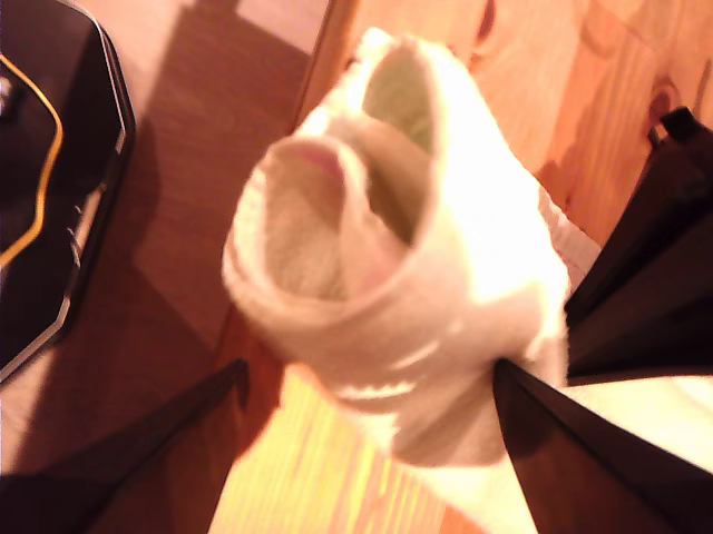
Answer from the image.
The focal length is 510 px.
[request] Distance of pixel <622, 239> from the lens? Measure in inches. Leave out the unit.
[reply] 6.5
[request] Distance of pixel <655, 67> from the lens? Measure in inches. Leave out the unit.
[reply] 8.6
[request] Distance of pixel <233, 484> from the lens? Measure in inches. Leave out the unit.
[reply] 5.6
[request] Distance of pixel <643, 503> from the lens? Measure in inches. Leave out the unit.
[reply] 2.9
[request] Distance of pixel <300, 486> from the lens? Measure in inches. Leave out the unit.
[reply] 6.1
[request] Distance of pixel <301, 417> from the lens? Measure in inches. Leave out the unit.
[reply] 6.0
